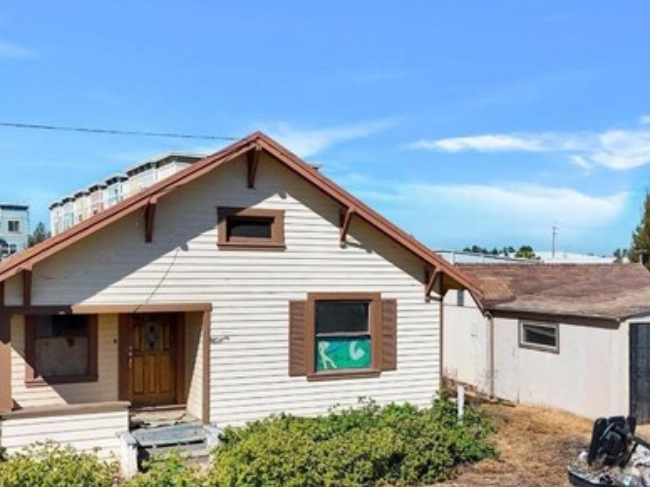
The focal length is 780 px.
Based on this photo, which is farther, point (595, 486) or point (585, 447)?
point (585, 447)

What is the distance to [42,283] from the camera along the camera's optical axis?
1260 cm

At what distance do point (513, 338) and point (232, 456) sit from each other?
990 cm

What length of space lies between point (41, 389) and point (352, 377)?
5241 millimetres

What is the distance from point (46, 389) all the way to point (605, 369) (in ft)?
35.6

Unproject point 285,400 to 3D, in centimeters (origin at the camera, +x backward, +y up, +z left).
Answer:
(-1394, -282, 70)

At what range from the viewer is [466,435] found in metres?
12.9

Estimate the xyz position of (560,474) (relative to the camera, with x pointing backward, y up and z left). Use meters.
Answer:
(-11.82, -3.64, -3.69)

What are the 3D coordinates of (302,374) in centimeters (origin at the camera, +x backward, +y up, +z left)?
(-1401, -235, 40)

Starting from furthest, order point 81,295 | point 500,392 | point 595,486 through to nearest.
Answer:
point 500,392 > point 81,295 > point 595,486

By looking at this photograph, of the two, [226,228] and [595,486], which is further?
[226,228]

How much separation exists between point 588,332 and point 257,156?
8.17m

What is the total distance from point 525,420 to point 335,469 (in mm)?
6748

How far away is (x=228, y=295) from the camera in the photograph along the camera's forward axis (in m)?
13.7

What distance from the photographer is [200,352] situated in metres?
13.8

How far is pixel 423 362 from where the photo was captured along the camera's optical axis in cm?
1495

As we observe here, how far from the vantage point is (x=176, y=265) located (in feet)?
43.9

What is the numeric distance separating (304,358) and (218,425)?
1.87m

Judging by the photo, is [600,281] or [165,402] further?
[600,281]

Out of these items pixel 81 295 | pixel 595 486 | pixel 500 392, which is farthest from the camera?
pixel 500 392

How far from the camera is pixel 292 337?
14047mm

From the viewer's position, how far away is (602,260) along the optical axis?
162ft

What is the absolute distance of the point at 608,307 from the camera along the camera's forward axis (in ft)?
54.2
